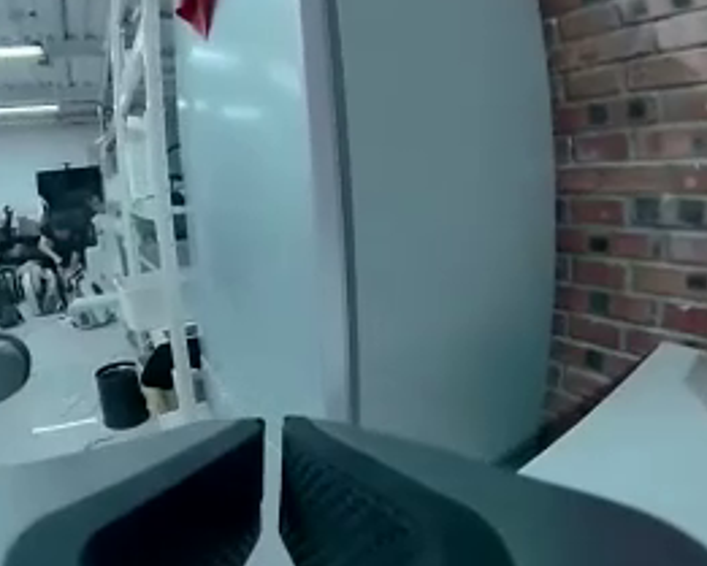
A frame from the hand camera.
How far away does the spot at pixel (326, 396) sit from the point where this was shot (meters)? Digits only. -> 0.452
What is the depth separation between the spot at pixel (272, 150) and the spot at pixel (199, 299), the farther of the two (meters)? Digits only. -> 0.356
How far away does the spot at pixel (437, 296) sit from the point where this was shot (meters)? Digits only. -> 0.551
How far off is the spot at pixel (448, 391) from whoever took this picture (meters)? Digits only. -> 0.605
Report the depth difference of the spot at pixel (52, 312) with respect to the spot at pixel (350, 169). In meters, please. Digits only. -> 2.632
